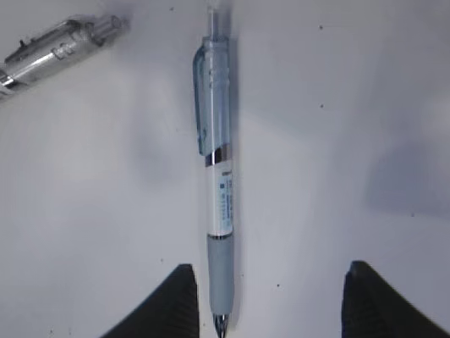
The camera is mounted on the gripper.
Operator: What vertical jog, in the gripper's own frame, puts the fingertips in line with the light-blue pen?
1) down: 5.0 centimeters
2) up: 5.0 centimeters
Robot: 2) up: 5.0 centimeters
Operator: What's the lateral misalignment of the light-blue pen relative to the jaws?
1) right: 2.1 centimeters
2) left: 2.1 centimeters
Robot: 2) left: 2.1 centimeters
Operator: What distance separates the light-blue pen from the camera?
1) 9.6 centimeters
2) 30.0 centimeters
3) 17.0 centimeters
Robot: 3) 17.0 centimeters
